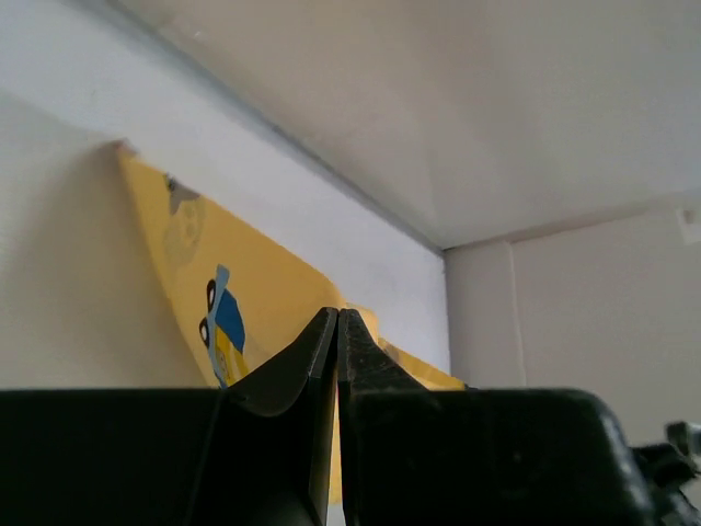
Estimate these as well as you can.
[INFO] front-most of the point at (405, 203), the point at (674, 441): The point at (674, 441).
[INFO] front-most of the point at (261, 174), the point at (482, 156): The point at (261, 174).
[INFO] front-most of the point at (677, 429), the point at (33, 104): The point at (33, 104).
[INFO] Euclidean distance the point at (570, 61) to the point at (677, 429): 442 mm.
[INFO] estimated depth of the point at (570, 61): 475 mm.
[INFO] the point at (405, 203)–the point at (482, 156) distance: 189 mm.
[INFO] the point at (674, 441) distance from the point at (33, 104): 705 mm.
